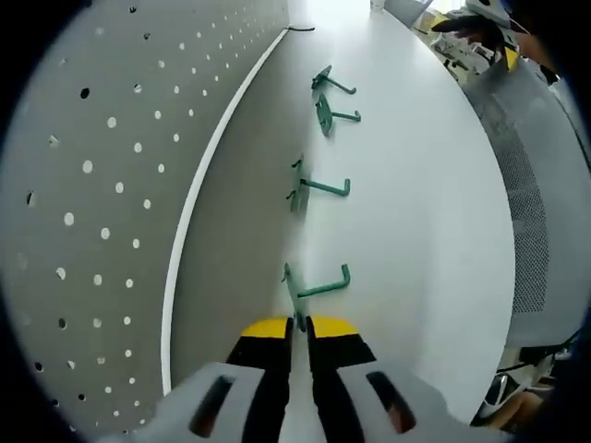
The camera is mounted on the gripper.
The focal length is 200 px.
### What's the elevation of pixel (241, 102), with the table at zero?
~0.0 centimetres.

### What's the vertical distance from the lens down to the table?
~13.5 centimetres.

